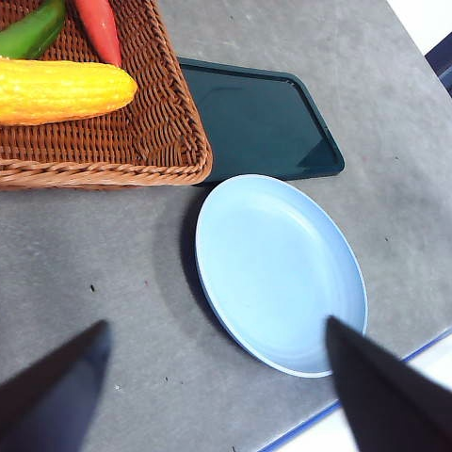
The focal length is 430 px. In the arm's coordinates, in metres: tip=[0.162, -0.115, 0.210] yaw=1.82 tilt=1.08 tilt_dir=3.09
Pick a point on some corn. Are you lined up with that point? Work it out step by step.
Corn: pixel (49, 90)
Spot straight below the gripper: (65, 445)
Gap right in the image ≈ -0.073 m
Gap up in the image ≈ 0.213 m
Image right, in the arm's axes = (cos(yaw), sin(yaw)) = (cos(1.82), sin(1.82)) = (-0.247, 0.969)
Image up, in the arm's axes = (-sin(yaw), cos(yaw)) = (-0.969, -0.247)
Move = gap right × image right + gap up × image up = -0.073 × (-0.247, 0.969) + 0.213 × (-0.969, -0.247) = (-0.188, -0.123) m
New position = tip + move = (0.162, -0.115) + (-0.188, -0.123) = (-0.026, -0.238) m
Distance to move = √((-0.188)² + (-0.123)²) = 0.225 m
Lined up (within 0.02 m)? 0.225 ≥ 0.02, so no
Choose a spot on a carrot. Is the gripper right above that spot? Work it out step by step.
Carrot: pixel (99, 27)
Spot straight below the gripper: (65, 445)
Gap right in the image ≈ -0.054 m (measured parallel to the ground, though from here the point appears right of the landing spot)
Gap up in the image ≈ 0.332 m
Image right, in the arm's axes = (cos(yaw), sin(yaw)) = (cos(1.82), sin(1.82)) = (-0.247, 0.969)
Image up, in the arm's axes = (-sin(yaw), cos(yaw)) = (-0.969, -0.247)
Move = gap right × image right + gap up × image up = -0.054 × (-0.247, 0.969) + 0.332 × (-0.969, -0.247) = (-0.308, -0.134) m
New position = tip + move = (0.162, -0.115) + (-0.308, -0.134) = (-0.146, -0.249) m
Distance to move = √((-0.308)² + (-0.134)²) = 0.336 m
Lined up (within 0.02 m)? 0.336 ≥ 0.02, so no
